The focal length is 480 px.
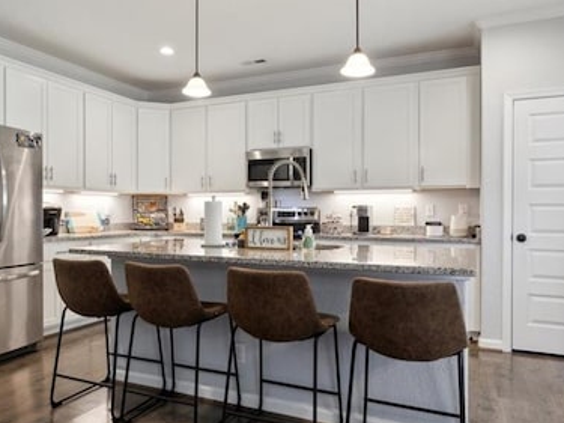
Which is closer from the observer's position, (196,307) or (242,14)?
(196,307)

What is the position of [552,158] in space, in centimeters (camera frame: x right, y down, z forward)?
(214, -42, 397)

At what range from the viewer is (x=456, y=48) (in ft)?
16.1

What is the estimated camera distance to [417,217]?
514cm

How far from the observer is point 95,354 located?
374 cm

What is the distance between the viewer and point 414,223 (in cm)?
514

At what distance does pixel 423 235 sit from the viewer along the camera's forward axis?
4884 millimetres

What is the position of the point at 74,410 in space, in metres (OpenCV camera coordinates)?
(-1.22, 1.16, 2.69)

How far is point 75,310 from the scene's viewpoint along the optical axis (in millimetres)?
2690

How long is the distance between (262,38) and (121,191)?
2.38 meters

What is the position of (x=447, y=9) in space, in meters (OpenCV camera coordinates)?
(1.32, -1.62, 3.97)

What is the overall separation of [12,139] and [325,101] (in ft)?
10.1

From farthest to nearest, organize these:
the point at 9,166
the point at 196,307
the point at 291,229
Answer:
the point at 9,166 > the point at 291,229 > the point at 196,307

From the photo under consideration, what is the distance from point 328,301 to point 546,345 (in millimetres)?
2434

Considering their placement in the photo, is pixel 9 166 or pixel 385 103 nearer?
pixel 9 166

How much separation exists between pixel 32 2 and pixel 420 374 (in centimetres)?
375

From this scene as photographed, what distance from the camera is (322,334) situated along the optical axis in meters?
2.37

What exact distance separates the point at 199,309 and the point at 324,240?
2719 mm

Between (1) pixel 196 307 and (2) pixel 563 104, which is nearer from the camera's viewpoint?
(1) pixel 196 307

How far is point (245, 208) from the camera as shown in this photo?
15.1ft

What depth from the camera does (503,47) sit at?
4138 mm

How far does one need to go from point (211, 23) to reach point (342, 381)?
3.10 m

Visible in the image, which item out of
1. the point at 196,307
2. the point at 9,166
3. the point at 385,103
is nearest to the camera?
the point at 196,307
